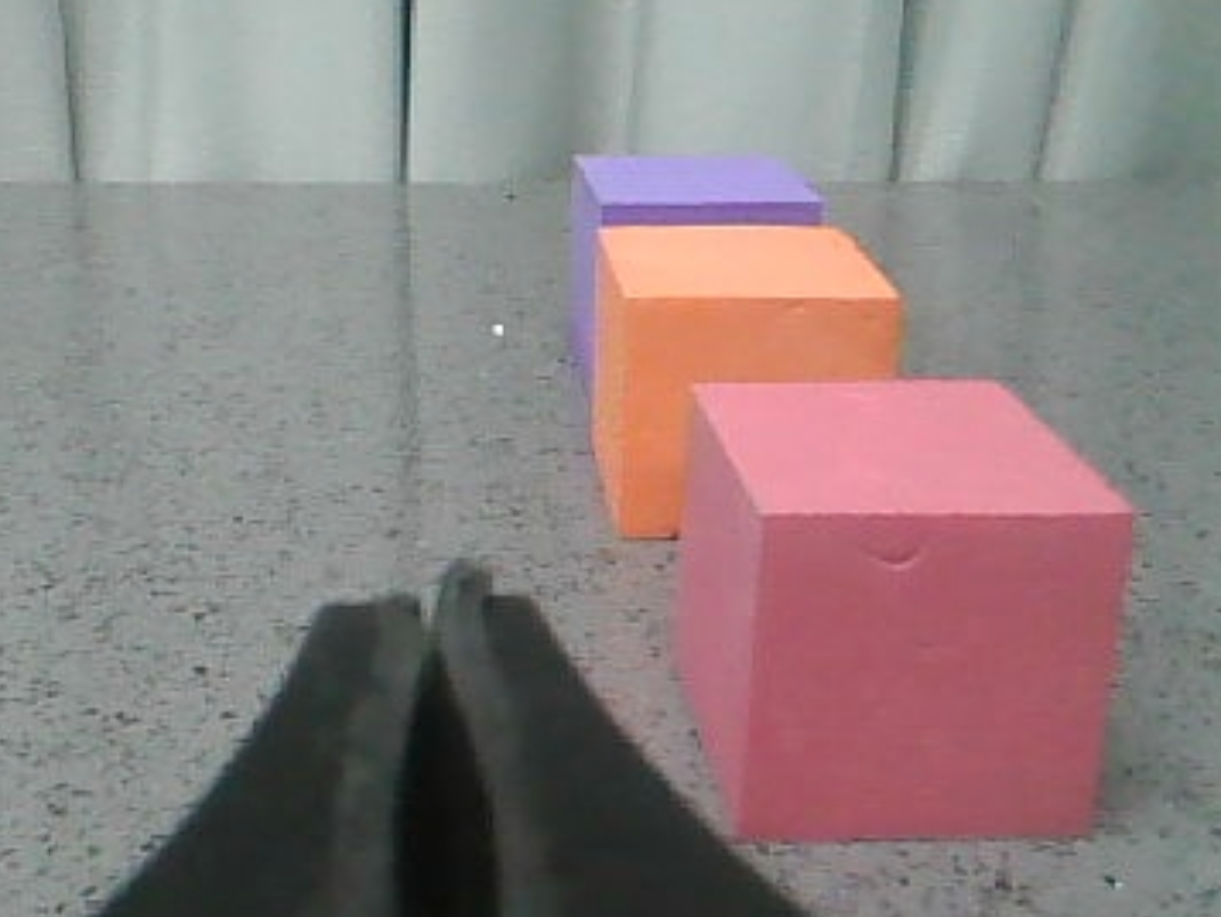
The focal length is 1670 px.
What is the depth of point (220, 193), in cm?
71.1
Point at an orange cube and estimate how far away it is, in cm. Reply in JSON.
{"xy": [699, 302], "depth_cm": 37.3}
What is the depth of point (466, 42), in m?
0.71
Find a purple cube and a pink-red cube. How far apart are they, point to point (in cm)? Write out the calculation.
Purple cube: pixel (613, 189), depth ≈ 46.6 cm
Pink-red cube: pixel (904, 559), depth ≈ 26.6 cm
Offset in the image plane ≈ 7.8 cm
Depth offset = 46.6 - 26.6 = 20.0 cm
Distance = sqrt(offset in the image plane^2 + depth offset^2) = sqrt(7.8^2 + 20.0^2) = 21.5 cm
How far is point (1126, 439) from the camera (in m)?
0.45
